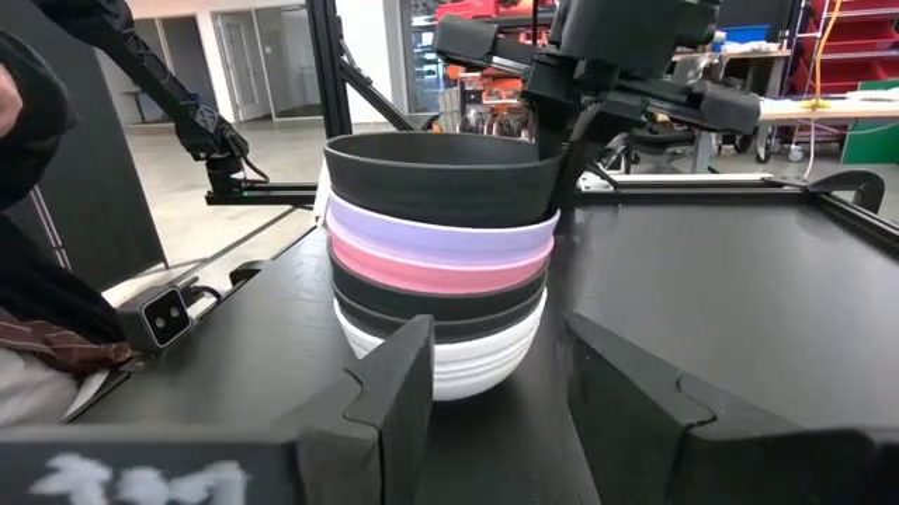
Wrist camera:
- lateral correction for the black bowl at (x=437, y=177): left
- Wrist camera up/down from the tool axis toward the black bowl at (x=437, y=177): up
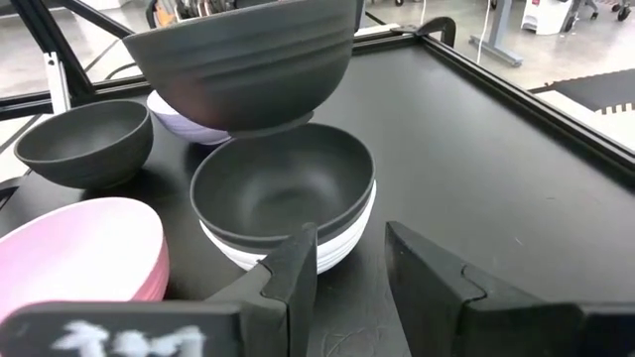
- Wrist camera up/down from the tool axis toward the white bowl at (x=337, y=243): down
